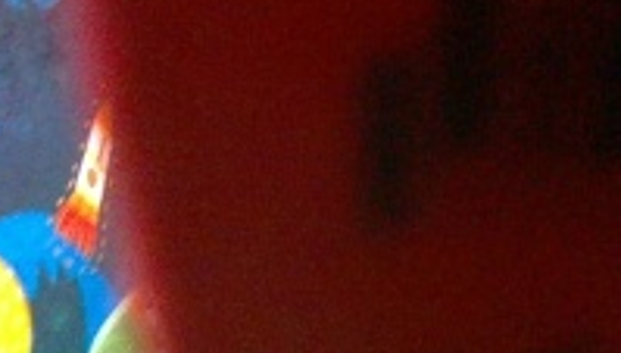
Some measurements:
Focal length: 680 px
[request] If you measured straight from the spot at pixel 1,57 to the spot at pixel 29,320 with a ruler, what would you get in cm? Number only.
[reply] 5.4
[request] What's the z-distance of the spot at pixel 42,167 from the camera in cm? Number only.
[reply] 14.8
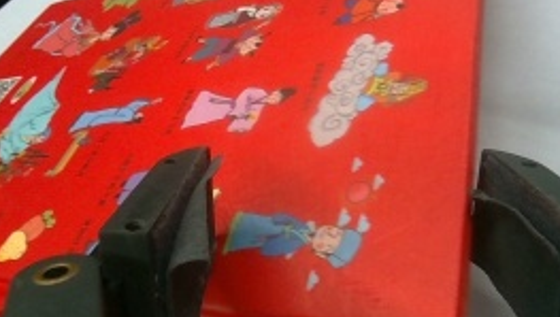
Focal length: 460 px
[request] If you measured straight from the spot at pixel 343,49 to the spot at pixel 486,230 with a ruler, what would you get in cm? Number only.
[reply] 7.0
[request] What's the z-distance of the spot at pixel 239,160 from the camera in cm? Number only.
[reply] 11.2
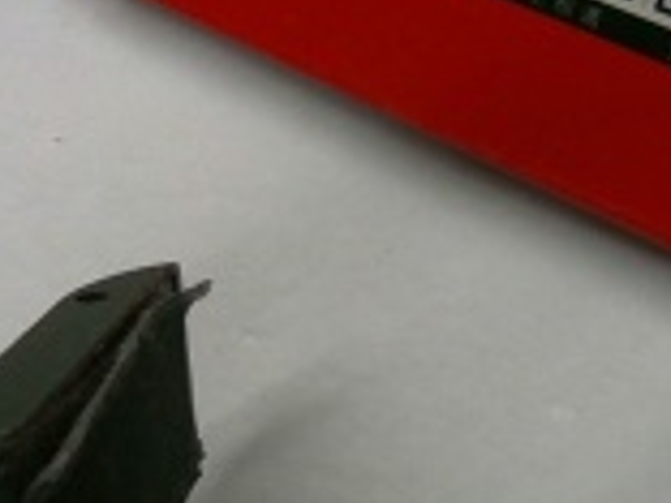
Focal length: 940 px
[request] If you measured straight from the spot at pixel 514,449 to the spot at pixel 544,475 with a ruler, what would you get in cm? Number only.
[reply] 0.5
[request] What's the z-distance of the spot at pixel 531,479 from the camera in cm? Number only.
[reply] 10.6
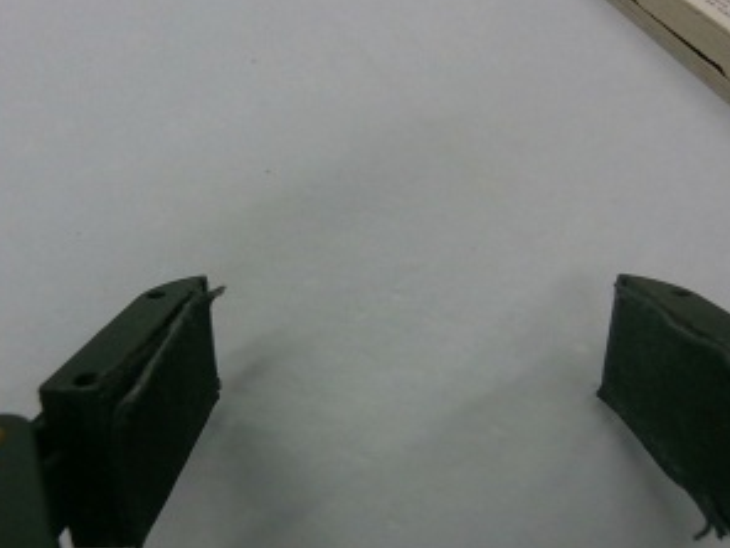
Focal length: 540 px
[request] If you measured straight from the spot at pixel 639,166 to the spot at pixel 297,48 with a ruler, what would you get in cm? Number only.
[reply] 9.9
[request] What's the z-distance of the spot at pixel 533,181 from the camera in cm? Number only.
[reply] 13.1
